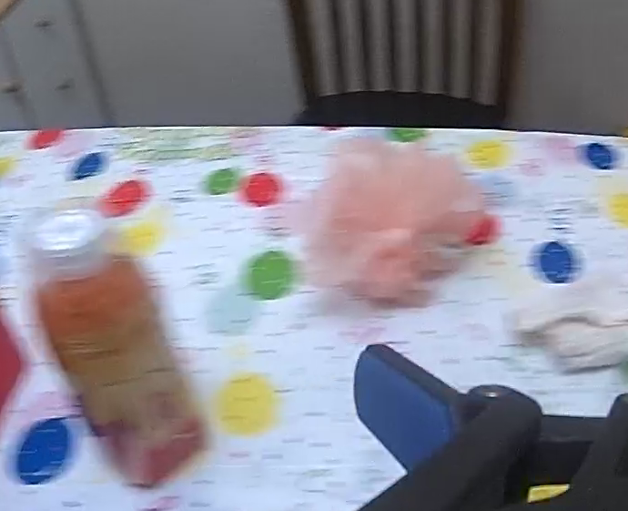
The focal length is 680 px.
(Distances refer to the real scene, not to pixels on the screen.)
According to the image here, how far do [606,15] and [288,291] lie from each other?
3.395ft

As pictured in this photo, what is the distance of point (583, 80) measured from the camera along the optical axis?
1290 millimetres

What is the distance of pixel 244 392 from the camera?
0.439m

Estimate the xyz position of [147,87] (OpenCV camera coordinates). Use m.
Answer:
(-0.343, -0.351, 1.361)

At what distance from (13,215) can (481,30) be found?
0.914 m

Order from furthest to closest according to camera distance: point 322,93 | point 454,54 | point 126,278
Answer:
point 322,93 → point 454,54 → point 126,278

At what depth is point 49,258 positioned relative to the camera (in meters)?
0.286

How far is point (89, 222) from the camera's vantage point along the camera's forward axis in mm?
293

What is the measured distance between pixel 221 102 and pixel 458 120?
1.622 feet

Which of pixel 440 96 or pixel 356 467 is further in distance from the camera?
pixel 440 96

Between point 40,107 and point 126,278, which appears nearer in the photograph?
point 126,278

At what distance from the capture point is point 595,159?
1.920 feet

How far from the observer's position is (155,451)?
0.367m

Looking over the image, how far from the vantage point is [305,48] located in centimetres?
124.0

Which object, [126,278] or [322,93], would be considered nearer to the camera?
[126,278]

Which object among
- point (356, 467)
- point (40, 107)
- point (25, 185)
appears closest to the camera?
point (356, 467)

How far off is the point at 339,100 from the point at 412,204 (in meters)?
0.873

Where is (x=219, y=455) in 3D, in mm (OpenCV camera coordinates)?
(-54, 124, 404)

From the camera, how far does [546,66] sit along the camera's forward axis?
1.278 metres

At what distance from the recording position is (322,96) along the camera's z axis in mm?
1316

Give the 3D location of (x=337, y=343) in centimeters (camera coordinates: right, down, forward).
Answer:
(1.7, 6.0, 46.4)

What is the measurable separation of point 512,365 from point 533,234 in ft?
0.426

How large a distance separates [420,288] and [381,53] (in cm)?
88.4
